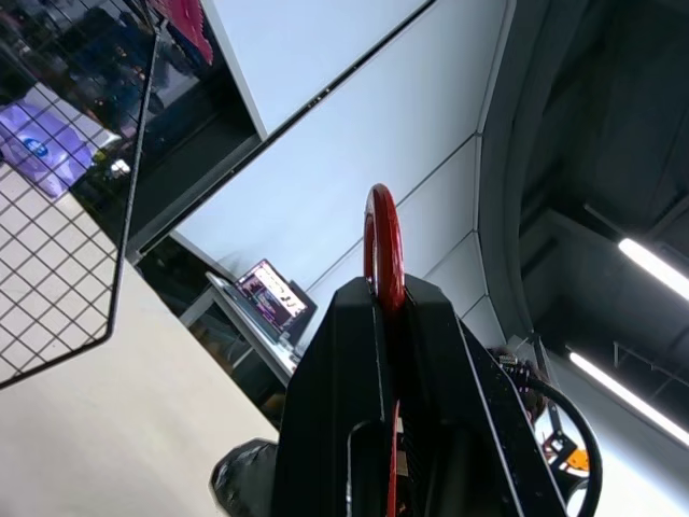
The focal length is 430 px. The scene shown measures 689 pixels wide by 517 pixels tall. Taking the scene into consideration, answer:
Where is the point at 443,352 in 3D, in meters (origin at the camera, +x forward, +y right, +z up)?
(0.067, 0.015, -0.015)

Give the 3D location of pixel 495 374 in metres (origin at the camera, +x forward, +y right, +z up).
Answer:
(0.067, 0.024, -0.018)

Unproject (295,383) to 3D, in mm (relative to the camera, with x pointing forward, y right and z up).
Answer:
(66, -8, -19)

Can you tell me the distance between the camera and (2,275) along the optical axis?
32.4 centimetres

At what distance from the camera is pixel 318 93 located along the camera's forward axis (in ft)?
5.135

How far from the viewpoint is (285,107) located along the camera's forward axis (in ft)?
4.839

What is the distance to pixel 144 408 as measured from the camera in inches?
13.72

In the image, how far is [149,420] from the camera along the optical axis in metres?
0.340

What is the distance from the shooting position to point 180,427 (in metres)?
0.374

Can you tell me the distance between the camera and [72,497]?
21.9 centimetres

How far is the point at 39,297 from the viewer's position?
34.2cm

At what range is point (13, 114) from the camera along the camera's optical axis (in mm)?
529
